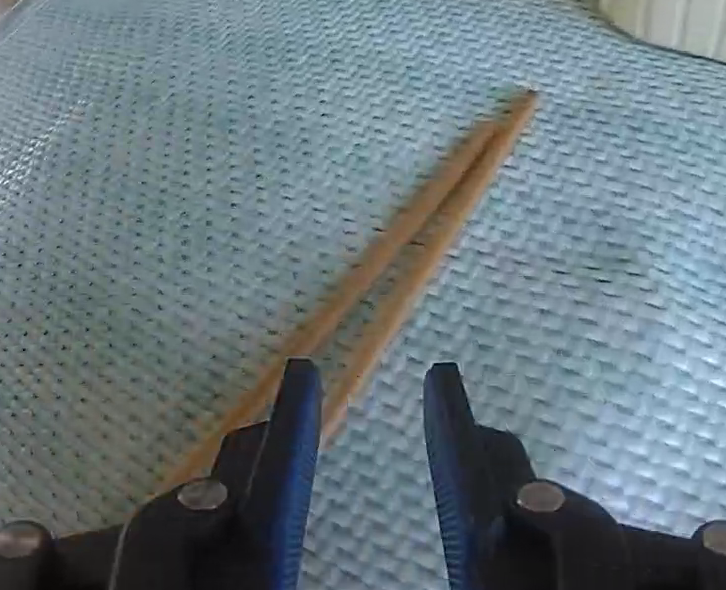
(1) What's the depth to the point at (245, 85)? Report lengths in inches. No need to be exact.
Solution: 9 in
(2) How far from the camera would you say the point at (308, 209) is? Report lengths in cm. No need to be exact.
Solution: 19 cm
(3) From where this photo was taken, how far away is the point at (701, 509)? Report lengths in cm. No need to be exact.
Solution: 12 cm
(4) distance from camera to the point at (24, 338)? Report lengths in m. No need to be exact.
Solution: 0.19 m
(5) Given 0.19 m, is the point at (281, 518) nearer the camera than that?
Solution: yes
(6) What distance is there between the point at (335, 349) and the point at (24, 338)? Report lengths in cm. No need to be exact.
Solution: 11 cm
